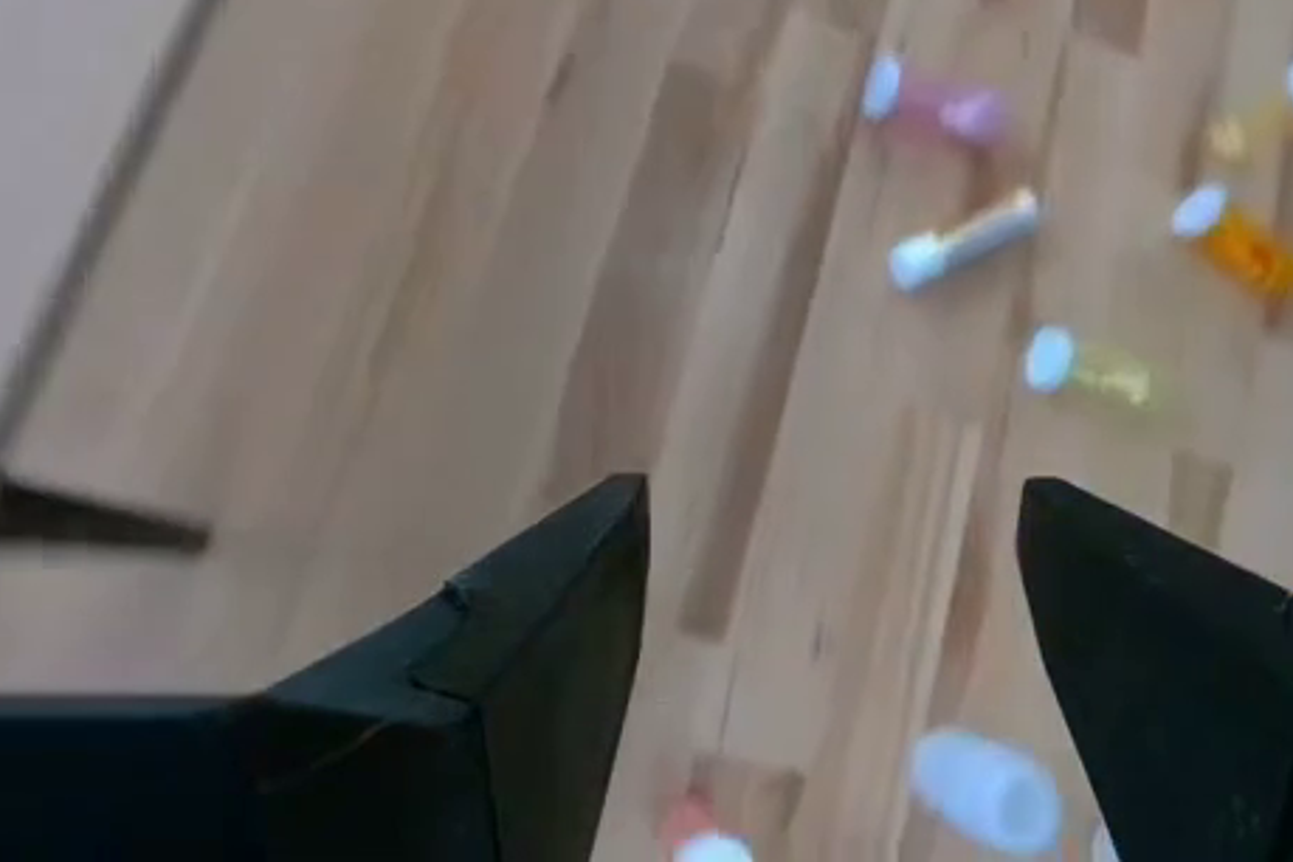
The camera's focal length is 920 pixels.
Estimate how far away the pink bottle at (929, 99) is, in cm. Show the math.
Real size ≈ 7.0 cm
Opposite edges: (866, 83), (1008, 119)
Apparent size = √((1008 - 866)² + (119 - 83)²) = 146 px
Distance = focal length · real size / apparent size = 920 · 7.0 / 146 = 44.1 cm
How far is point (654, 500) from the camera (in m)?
0.358
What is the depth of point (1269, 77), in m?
0.474
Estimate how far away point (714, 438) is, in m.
0.369
